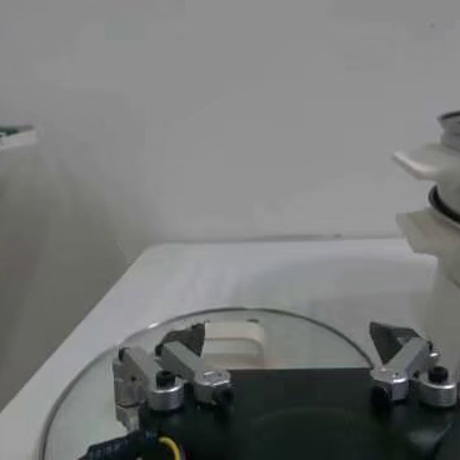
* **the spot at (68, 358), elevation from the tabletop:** 0.0 centimetres
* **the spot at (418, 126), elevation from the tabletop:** 17.9 centimetres
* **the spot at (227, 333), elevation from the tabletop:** 7.3 centimetres
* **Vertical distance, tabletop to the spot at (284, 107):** 21.5 centimetres
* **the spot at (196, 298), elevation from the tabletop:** 0.0 centimetres
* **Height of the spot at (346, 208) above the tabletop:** 5.1 centimetres
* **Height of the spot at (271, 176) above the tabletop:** 10.8 centimetres
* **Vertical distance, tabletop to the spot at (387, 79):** 25.0 centimetres
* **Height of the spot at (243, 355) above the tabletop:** 5.3 centimetres
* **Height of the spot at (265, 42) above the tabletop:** 31.1 centimetres
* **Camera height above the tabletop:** 25.9 centimetres
